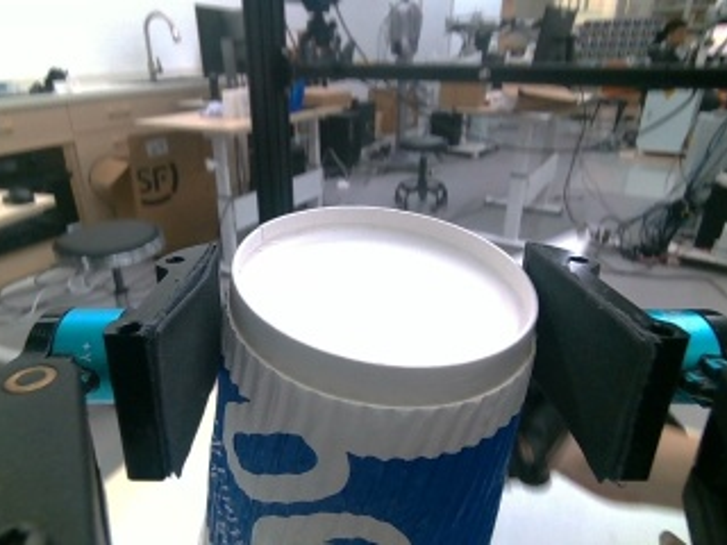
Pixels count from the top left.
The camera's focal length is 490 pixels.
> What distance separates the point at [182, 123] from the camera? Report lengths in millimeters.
2146 mm
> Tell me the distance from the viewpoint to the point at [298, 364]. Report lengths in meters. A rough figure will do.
0.08 m
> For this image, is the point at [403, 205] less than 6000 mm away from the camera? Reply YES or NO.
YES
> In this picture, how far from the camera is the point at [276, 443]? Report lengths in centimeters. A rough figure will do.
8 cm
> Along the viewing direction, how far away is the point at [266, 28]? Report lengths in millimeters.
1170 mm
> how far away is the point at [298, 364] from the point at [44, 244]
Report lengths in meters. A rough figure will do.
2.86 m
